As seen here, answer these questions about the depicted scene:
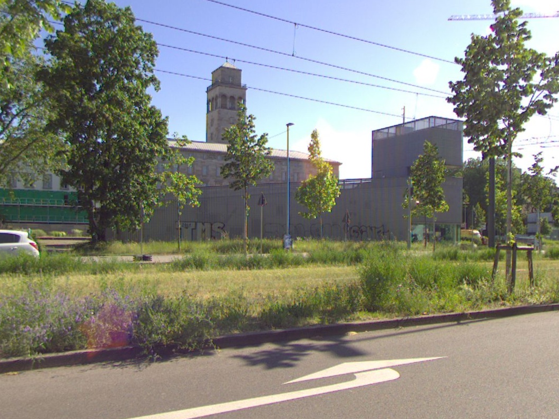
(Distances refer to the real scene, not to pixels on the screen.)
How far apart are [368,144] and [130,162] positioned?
114 feet

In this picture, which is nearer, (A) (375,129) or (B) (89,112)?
(B) (89,112)

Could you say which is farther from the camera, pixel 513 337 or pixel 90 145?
pixel 90 145

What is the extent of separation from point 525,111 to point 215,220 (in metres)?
33.9

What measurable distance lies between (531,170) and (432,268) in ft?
82.5

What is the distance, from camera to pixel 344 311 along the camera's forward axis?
25.7ft

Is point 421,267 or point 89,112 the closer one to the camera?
point 421,267

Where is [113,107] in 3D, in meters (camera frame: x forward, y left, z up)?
(30.07, 9.78, 5.76)

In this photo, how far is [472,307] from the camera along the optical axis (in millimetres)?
8792

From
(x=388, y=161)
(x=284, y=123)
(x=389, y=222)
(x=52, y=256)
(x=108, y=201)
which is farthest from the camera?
(x=388, y=161)

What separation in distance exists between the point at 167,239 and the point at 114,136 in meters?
7.99

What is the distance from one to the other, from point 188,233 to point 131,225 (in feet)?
25.8

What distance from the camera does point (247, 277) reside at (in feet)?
39.7

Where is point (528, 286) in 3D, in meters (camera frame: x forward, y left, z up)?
(10.47, -4.82, -1.44)

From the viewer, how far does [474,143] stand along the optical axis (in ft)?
38.6

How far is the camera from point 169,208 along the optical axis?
136 feet

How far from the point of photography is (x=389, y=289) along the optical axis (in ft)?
28.7

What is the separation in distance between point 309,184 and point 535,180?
15718mm

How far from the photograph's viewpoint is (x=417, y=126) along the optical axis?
189ft

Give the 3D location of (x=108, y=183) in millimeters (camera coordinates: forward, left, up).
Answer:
(33967, 11418, 1688)

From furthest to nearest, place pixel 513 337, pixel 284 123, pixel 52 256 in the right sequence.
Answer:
pixel 284 123 > pixel 52 256 > pixel 513 337

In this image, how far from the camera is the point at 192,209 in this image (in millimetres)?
42366

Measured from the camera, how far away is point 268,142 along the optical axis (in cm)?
2001
